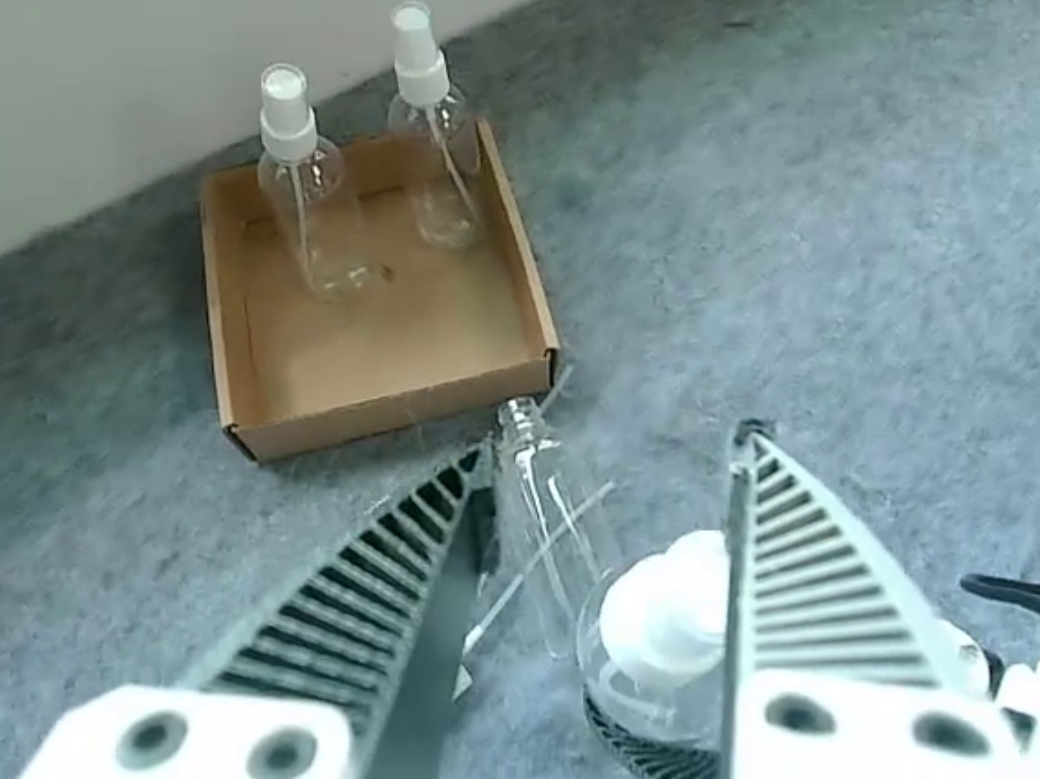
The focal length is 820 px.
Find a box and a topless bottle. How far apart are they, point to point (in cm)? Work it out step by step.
Box: at (242, 342), depth ≈ 41.0 cm
Topless bottle: at (534, 507), depth ≈ 38.1 cm
Offset across the image ≈ 16.3 cm
Depth offset = 41.0 − 38.1 = 2.9 cm
Total distance = √(offset across the image² + depth offset²) = √(16.3² + 2.9²) = 16.6 cm
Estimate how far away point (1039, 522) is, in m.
0.370
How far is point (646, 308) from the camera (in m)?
0.431
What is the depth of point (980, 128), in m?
0.483
